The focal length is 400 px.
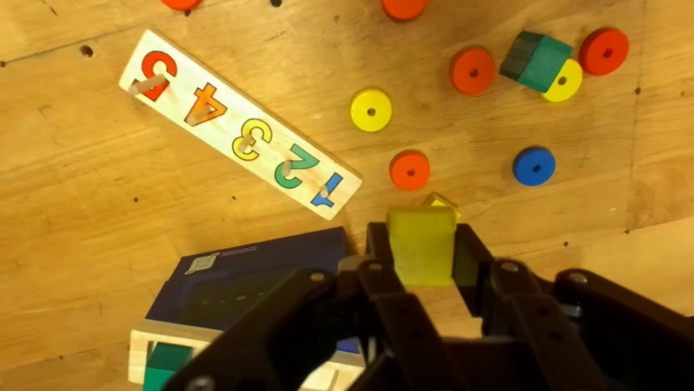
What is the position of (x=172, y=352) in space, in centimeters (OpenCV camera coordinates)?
(-12.3, 10.8, 27.9)

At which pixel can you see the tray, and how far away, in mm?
(137, 355), 285 mm

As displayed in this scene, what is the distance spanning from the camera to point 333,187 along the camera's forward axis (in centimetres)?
37.2

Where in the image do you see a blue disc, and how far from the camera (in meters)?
(533,166), 0.376 meters

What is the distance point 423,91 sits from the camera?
1.145 ft

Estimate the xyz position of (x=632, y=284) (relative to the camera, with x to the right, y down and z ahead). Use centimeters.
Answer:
(32.4, 9.8, 45.4)

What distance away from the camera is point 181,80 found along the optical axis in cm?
32.6

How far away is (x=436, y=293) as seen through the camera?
1.473 ft

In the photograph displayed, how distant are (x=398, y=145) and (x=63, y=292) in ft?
1.259

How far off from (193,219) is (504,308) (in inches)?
13.59

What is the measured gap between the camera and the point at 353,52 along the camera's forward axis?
332 millimetres

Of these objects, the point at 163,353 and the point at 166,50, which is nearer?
the point at 163,353

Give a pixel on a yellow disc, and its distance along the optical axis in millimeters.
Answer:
(370, 109), 350 millimeters

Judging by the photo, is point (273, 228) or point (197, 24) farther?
point (273, 228)

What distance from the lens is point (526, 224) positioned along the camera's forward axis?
0.414 m

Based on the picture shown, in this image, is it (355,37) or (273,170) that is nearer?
(355,37)

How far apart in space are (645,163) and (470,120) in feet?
0.601

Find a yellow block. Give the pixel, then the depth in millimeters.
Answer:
(423, 246), 162 millimeters

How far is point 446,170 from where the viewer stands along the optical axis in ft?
1.256

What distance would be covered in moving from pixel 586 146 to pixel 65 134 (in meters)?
0.476

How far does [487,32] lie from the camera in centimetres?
33.1
